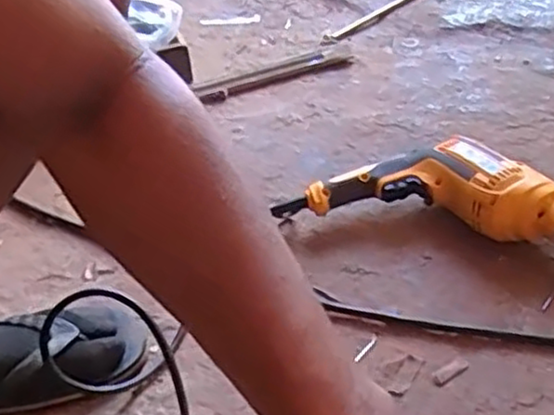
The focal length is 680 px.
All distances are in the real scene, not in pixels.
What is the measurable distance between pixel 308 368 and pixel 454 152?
458 mm

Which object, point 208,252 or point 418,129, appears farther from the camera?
point 418,129

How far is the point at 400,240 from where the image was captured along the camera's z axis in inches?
28.49

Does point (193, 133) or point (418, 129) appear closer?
point (193, 133)

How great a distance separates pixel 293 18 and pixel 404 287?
0.721 meters

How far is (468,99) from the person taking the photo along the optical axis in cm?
94.1

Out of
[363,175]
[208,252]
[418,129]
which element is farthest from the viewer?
[418,129]

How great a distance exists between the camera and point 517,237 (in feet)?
2.195

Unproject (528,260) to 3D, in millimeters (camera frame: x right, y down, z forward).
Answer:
(255, 54, 675)

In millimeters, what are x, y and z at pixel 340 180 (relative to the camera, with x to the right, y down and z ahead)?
(70, -30, 740)

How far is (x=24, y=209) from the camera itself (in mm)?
843

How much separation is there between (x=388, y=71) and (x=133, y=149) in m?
0.770

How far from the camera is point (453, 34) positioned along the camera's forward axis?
1127 millimetres

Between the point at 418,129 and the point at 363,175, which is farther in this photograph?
the point at 418,129

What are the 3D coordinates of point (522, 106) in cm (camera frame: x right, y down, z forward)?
(34.4, -14.0, 91.3)

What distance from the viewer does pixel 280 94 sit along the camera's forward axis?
100.1cm

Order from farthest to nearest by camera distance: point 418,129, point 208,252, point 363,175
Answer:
point 418,129 → point 363,175 → point 208,252

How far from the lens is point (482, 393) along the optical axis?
1.842 ft

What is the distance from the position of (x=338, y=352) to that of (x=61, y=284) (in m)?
0.469

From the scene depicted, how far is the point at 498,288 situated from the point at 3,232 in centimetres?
54.1

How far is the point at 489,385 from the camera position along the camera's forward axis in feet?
1.850

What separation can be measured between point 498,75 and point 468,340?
0.534 metres

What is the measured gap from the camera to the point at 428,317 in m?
0.625
